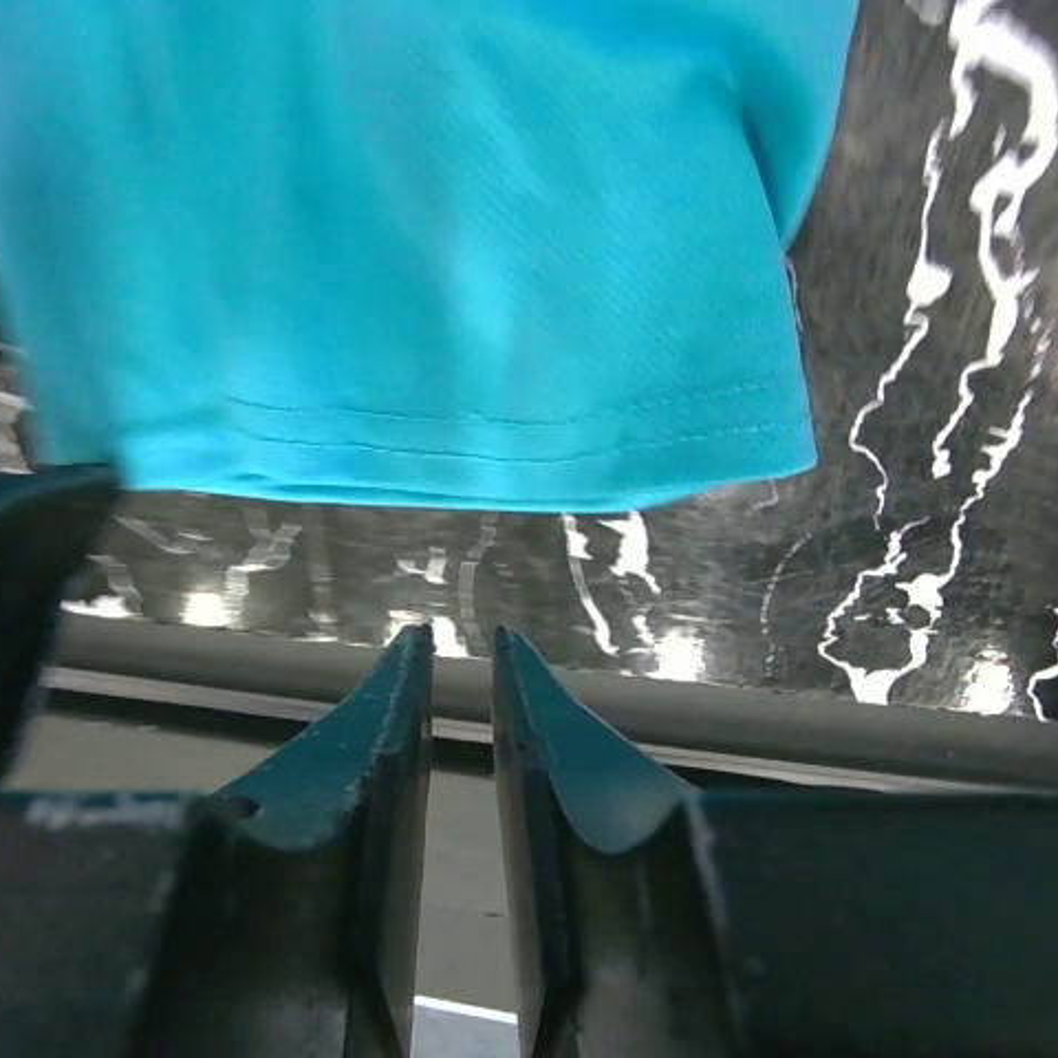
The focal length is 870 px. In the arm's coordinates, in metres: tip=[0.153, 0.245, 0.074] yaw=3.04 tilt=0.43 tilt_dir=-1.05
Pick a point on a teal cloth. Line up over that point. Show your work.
Teal cloth: at (351, 252)
Where the gripper would land: (528, 495)
Error right in the image ≈ -0.029 m
Error up in the image ≈ 0.058 m
Image right, in the arm's axes = (cos(yaw), sin(yaw)) = (cos(3.04), sin(3.04)) = (-0.995, 0.101)
Image up, in the arm's axes = (-sin(yaw), cos(yaw)) = (-0.101, -0.995)
Move = error right × image right + error up × image up = -0.029 × (-0.995, 0.101) + 0.058 × (-0.101, -0.995) = (0.023, -0.061) m
Target = tip + move = (0.153, 0.245) + (0.023, -0.061) = (0.176, 0.184) m
Distance to move = √(0.023² + (-0.061)²) = 0.065 m
Lined up to begin with (within 0.02 m)? 0.065 ≥ 0.02, so no
